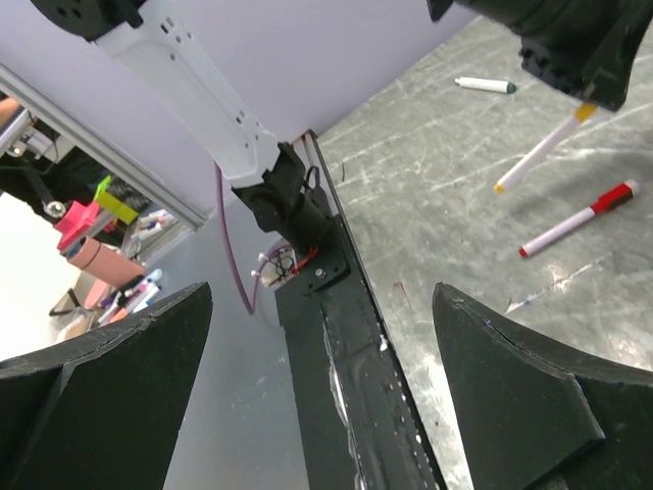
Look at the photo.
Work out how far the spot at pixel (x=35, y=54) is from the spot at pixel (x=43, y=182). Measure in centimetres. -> Estimated: 81.8 cm.
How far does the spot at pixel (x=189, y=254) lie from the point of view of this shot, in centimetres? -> 79.1 cm.
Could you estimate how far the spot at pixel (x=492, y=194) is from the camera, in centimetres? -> Around 44.3 cm.
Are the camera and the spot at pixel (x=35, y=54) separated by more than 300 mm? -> yes
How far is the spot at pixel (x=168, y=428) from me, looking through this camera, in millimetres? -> 113 mm or so.
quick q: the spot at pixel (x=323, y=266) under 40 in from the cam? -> yes
